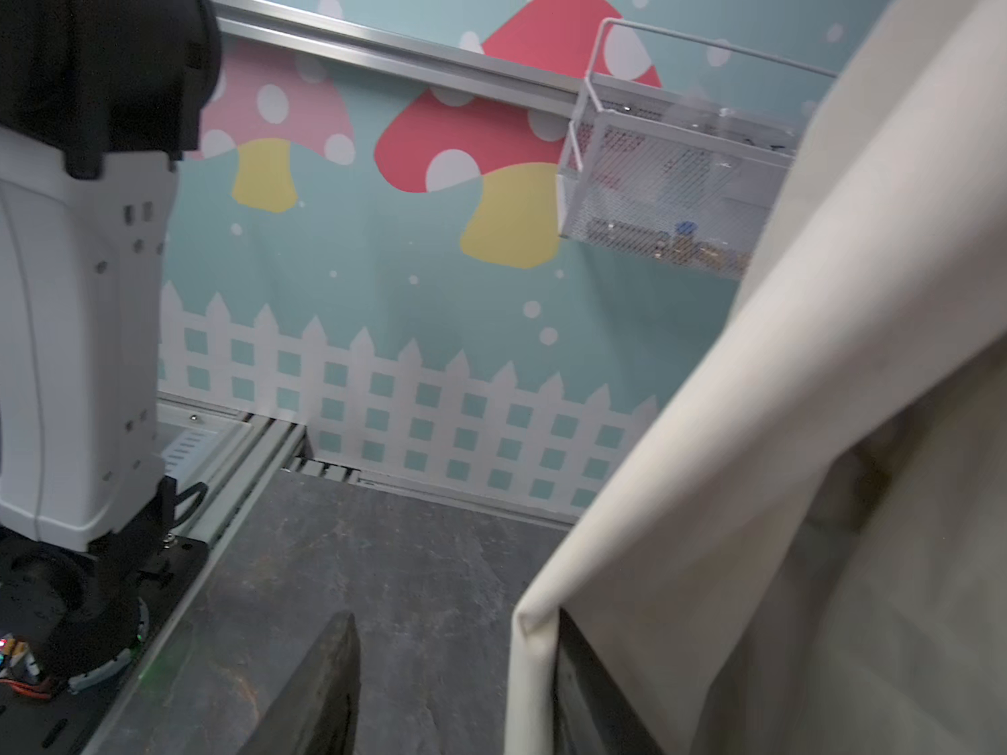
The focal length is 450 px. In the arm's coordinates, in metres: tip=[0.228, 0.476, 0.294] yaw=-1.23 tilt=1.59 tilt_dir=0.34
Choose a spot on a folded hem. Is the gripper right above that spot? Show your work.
Folded hem: pixel (531, 662)
Spot straight below the gripper: below the picture
Error right in the picture ~ 0.011 m
Error up in the picture ~ -0.010 m, ignoring height (the point only appears above the landing spot because of the viewpoint)
Picture right, in the arm's axes = (cos(yaw), sin(yaw)) = (cos(-1.23), sin(-1.23)) = (0.334, -0.942)
Picture up, in the arm's axes = (-sin(yaw), cos(yaw)) = (0.942, 0.334)
Move = error right * picture right + error up * picture up = 0.011 * (0.334, -0.942) + (-0.010) * (0.942, 0.334) = (-0.006, -0.014) m
Target = tip + move = (0.228, 0.476) + (-0.006, -0.014) = (0.222, 0.462) m
Distance to move = sqrt((-0.006)**2 + (-0.014)**2) = 0.015 m
Lined up (within 0.02 m)? 0.015 < 0.02, so yes
